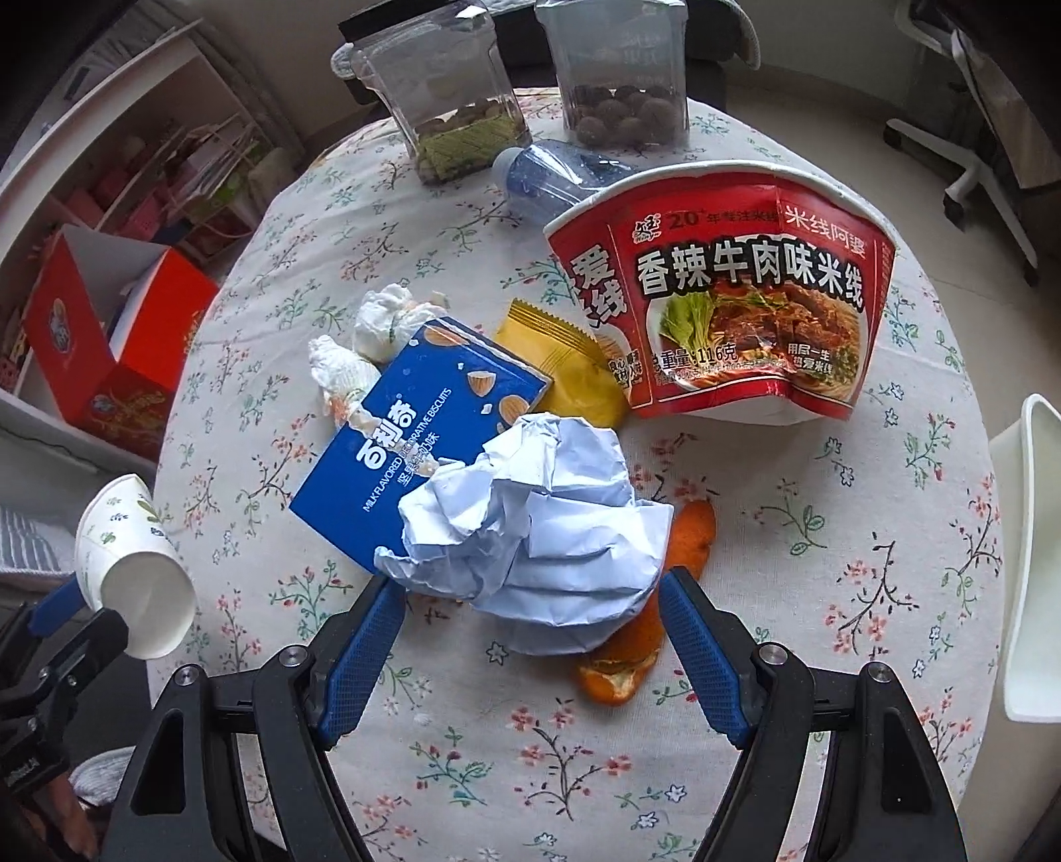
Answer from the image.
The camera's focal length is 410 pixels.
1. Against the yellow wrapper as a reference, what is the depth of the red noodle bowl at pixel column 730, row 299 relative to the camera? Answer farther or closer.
closer
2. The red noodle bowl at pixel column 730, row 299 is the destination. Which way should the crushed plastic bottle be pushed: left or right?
right
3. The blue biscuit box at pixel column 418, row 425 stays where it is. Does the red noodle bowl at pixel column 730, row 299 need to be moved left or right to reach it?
left
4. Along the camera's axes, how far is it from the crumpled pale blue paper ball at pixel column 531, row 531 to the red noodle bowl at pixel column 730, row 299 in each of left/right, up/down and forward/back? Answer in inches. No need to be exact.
right: 2 inches, up: 3 inches, back: 0 inches
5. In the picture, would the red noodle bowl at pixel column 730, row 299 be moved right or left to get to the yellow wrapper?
left
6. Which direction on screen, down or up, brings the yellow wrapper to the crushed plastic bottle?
up
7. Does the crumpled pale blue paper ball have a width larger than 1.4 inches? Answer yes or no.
yes
